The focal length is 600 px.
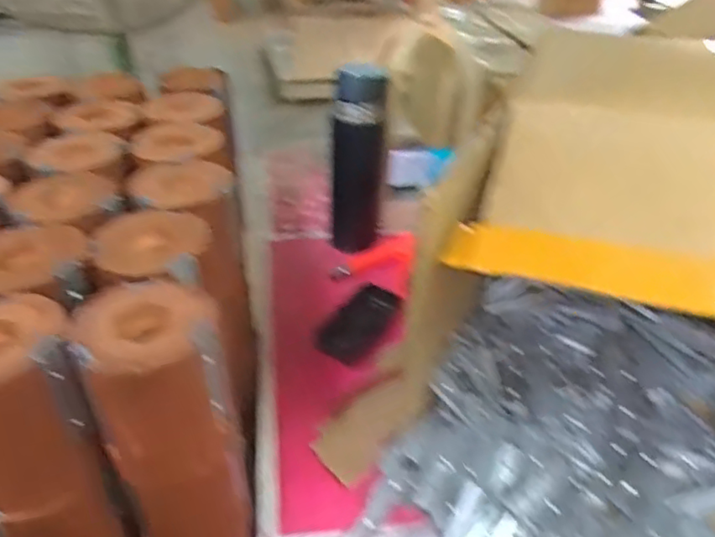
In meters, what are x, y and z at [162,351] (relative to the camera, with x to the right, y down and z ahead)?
(-0.103, 0.044, 0.316)

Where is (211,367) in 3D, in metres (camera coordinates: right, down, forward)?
(-0.083, 0.057, 0.343)

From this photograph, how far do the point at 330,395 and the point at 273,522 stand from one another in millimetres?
137

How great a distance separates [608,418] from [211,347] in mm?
392

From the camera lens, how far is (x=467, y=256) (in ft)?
1.312

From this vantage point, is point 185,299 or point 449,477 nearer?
point 185,299

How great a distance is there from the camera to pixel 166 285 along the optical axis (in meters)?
0.357

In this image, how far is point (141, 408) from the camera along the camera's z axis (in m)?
0.320

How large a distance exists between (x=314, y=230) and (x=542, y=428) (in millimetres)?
424

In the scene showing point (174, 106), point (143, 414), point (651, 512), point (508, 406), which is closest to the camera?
point (143, 414)

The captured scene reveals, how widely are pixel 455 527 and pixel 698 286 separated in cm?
24.4

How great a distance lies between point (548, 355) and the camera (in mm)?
635

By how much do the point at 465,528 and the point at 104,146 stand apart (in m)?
0.438

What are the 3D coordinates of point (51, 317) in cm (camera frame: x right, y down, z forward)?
(-17.3, 2.8, 34.0)

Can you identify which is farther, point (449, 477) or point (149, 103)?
point (149, 103)

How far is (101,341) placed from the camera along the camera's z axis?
0.322 metres

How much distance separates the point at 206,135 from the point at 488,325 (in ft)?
1.149

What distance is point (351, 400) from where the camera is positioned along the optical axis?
58.4 cm

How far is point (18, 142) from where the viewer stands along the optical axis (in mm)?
536

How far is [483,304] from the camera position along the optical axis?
65.2cm

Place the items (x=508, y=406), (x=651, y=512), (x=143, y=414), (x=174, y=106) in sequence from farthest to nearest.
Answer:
(x=174, y=106) → (x=508, y=406) → (x=651, y=512) → (x=143, y=414)

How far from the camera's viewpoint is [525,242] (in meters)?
0.390

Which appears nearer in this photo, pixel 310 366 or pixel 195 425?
pixel 195 425
